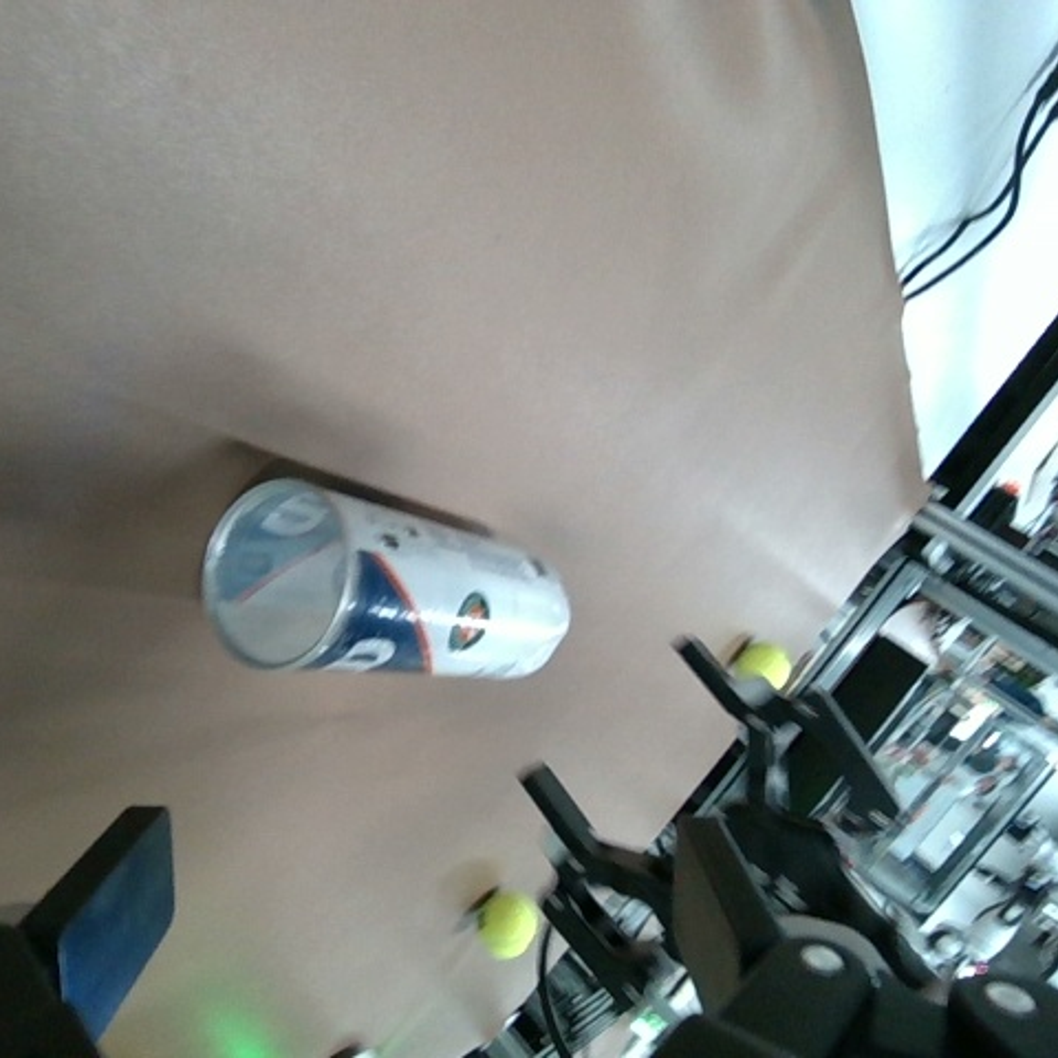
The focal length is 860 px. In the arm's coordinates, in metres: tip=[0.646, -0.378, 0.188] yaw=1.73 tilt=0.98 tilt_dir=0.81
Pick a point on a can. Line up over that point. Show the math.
Can: at (468, 616)
Going straight down, the gripper lands at: (24, 407)
Offset right in the picture ~ 0.124 m
Offset up in the picture ~ -0.151 m
Picture right, in the arm's axes = (cos(yaw), sin(yaw)) = (cos(1.73), sin(1.73)) = (-0.159, 0.987)
Picture up, in the arm's axes = (-sin(yaw), cos(yaw)) = (-0.987, -0.159)
Move = offset right * picture right + offset up * picture up = 0.124 * (-0.159, 0.987) + (-0.151) * (-0.987, -0.159) = (0.129, 0.146) m
Goal = tip + move = (0.646, -0.378) + (0.129, 0.146) = (0.775, -0.232) m
Distance to move = sqrt(0.129**2 + 0.146**2) = 0.195 m
Lined up before the move (within 0.02 m)? 0.195 >= 0.02, so no
